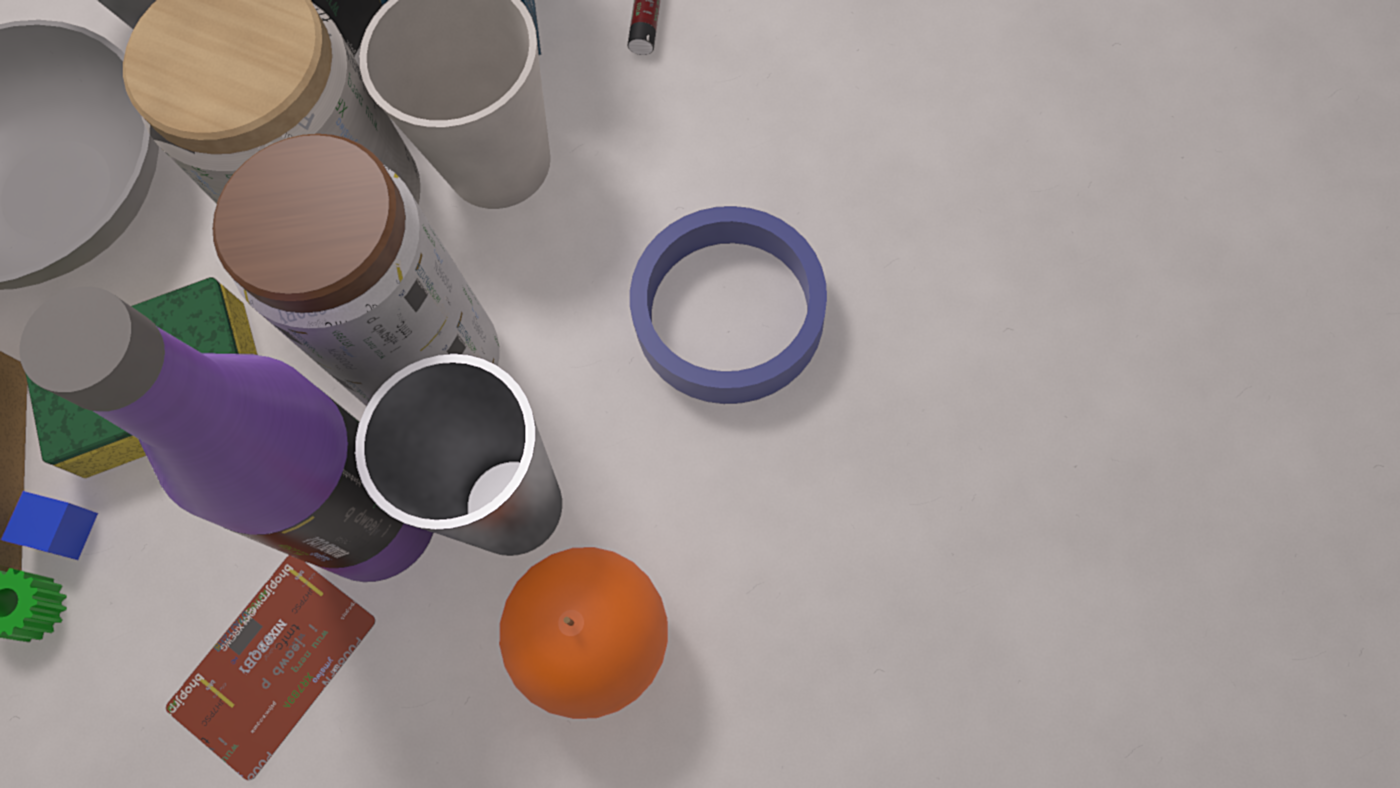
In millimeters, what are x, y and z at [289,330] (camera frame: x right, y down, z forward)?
(-151, -23, 397)

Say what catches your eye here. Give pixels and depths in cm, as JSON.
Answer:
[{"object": "gear", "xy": [28, 605], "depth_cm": 47.8}, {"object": "cup", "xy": [461, 80], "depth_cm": 53.6}]

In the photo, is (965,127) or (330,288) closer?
(330,288)

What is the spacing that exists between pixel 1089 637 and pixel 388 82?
39.8 cm

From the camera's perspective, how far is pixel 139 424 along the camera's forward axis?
1.017 feet

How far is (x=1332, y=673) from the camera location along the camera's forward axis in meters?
0.460

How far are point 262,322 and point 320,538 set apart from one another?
6.89 inches

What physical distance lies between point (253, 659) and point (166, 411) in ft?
0.705

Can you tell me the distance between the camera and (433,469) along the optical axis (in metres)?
0.459

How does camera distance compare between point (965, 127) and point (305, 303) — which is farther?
point (965, 127)

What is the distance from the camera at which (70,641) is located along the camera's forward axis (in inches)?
19.46

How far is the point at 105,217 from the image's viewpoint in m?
0.510

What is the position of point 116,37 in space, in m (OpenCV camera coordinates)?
(-0.324, -0.198, 0.599)

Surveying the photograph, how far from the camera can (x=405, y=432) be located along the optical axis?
0.427 meters

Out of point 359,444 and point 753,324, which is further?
point 753,324

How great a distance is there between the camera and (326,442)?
376 mm

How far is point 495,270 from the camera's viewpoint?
1.776 ft

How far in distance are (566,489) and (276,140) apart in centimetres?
19.5
